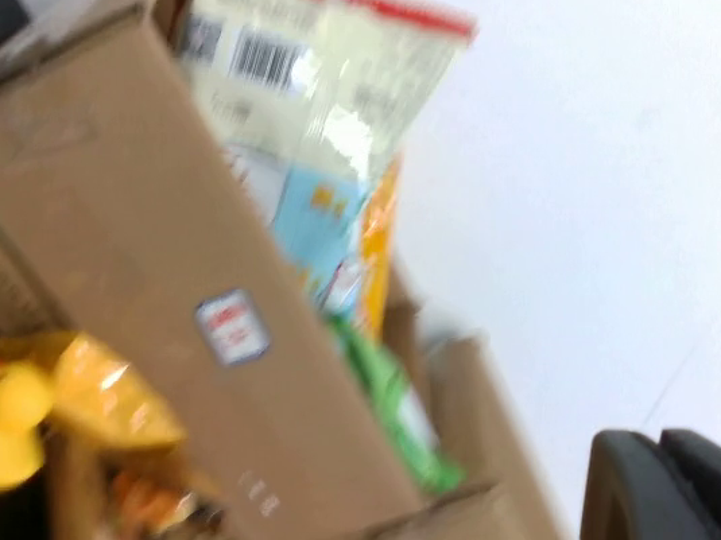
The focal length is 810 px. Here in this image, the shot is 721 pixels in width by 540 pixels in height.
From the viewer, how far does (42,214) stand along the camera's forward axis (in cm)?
36.4

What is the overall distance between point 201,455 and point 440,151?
29.1 centimetres

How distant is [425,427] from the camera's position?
0.470 m

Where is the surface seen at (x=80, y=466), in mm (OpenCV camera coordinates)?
(-134, 94, 385)

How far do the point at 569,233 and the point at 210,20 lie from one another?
0.362 m

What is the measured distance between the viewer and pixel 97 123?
13.47 inches

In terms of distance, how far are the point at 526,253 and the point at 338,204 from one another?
292 mm

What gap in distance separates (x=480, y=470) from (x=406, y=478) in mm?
94

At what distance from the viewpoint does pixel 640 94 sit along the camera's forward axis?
1.923ft

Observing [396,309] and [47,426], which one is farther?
[396,309]

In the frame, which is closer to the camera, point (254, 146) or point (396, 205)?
point (254, 146)

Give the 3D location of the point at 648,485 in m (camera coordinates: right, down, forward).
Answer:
(0.033, 0.024, 0.094)

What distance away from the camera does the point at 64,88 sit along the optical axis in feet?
1.095

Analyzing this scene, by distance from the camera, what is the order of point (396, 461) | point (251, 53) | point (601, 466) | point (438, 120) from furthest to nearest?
point (438, 120) > point (396, 461) > point (251, 53) > point (601, 466)

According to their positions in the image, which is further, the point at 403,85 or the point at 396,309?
the point at 396,309

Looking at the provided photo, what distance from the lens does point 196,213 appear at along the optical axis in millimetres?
367

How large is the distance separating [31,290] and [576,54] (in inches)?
15.48

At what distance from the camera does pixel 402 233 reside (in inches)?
25.07

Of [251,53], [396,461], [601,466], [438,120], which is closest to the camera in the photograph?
[601,466]

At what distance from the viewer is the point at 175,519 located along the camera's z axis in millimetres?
419

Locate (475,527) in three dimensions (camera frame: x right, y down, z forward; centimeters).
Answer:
(7.0, 15.8, 50.1)

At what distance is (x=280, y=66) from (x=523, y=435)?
0.450 metres

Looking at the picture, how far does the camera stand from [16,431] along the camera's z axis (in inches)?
13.99
